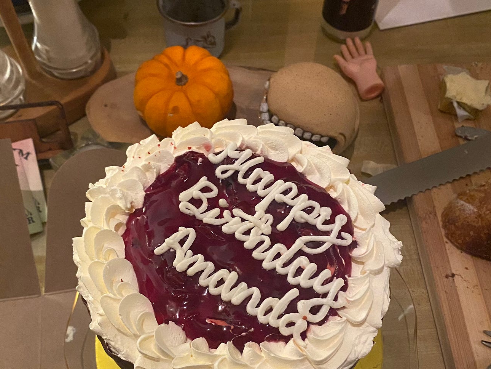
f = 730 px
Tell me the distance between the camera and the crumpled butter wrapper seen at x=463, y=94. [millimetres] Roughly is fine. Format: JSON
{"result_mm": 719}
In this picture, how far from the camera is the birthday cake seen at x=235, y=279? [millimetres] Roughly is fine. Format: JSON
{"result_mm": 491}
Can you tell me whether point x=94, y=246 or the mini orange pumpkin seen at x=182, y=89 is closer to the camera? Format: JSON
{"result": "point x=94, y=246"}
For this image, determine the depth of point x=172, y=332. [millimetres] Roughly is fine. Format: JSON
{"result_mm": 485}
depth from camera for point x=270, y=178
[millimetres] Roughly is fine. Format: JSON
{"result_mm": 526}
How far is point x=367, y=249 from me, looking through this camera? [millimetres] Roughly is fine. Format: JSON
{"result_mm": 514}
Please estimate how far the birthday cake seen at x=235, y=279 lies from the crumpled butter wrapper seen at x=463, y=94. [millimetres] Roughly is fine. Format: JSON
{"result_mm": 368}
